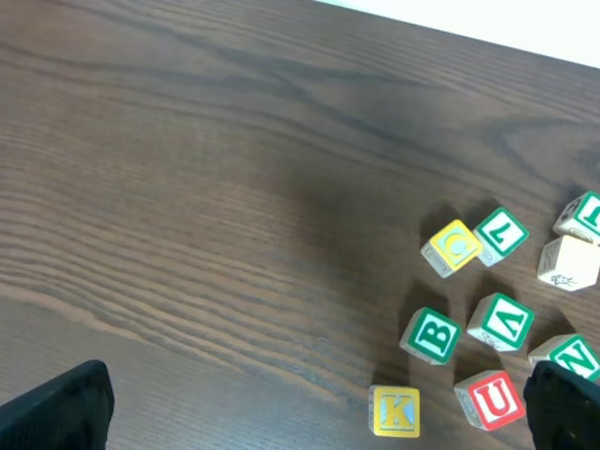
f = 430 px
1. After a vertical flip (top swapped with bottom), which half of the image would the cube at (493, 407) be in, left or right?
Right.
2. If the arm reached for the image centre instead of the block at (571, 257), which way would it need to shift to reach the block at (571, 257), left or right?
Right.
